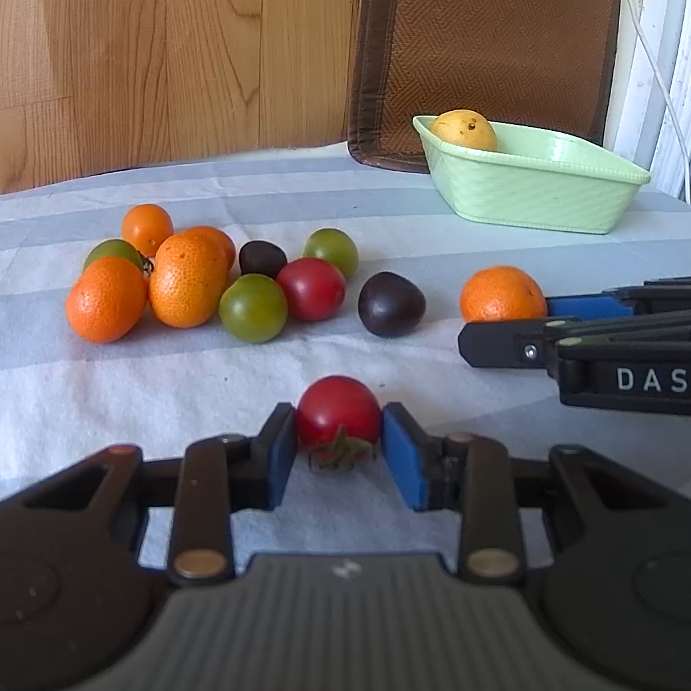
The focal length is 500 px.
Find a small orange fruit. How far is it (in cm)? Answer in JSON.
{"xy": [187, 279], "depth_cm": 19.5}
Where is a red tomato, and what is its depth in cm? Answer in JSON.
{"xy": [313, 285], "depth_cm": 21.4}
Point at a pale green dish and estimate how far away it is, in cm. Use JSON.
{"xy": [545, 180], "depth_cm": 31.3}
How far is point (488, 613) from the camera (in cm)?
4.9
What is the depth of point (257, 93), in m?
0.450
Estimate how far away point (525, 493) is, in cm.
9.3
